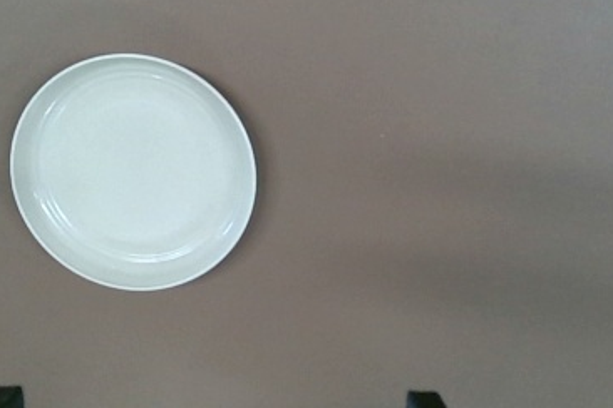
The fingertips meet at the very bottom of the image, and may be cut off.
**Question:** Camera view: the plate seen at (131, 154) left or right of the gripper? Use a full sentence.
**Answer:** Relative to the end effector, the plate seen at (131, 154) falls on the left.

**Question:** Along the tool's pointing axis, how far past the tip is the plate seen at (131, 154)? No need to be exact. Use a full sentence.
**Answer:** The fingertips would draw level with the plate seen at (131, 154) after a forward move of 15 inches.

